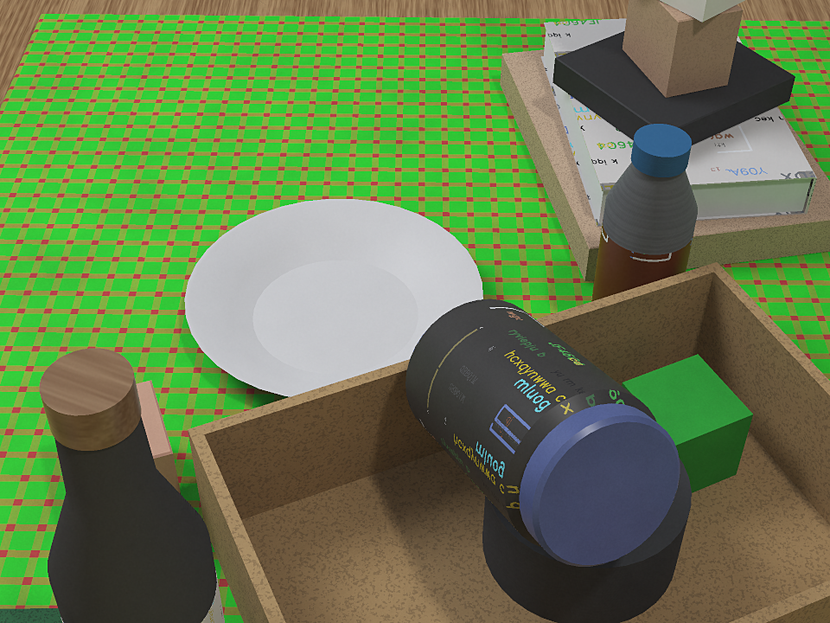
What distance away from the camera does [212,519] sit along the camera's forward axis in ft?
1.992

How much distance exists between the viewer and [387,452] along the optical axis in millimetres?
663

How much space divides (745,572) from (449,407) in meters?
0.186

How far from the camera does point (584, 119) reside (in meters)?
0.817

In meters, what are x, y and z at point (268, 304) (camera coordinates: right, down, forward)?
(-0.089, -0.004, 0.765)

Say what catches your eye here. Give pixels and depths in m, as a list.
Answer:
- bottle [648, 215]: 0.665 m
- block [697, 417]: 0.637 m

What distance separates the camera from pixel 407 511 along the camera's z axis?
65.2 cm

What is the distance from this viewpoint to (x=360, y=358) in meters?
0.732

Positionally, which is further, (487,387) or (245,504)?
(245,504)

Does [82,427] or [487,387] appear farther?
[487,387]

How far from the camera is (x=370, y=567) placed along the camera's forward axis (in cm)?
62.7

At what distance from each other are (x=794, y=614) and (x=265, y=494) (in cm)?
26.4

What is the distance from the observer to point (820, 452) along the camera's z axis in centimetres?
63.7

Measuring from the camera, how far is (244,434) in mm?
607

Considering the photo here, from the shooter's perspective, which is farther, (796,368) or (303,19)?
(303,19)

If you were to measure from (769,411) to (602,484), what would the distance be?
0.201 m

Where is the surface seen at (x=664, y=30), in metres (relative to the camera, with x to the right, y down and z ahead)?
(0.155, -0.174, 0.780)

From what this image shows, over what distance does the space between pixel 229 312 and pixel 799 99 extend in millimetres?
468
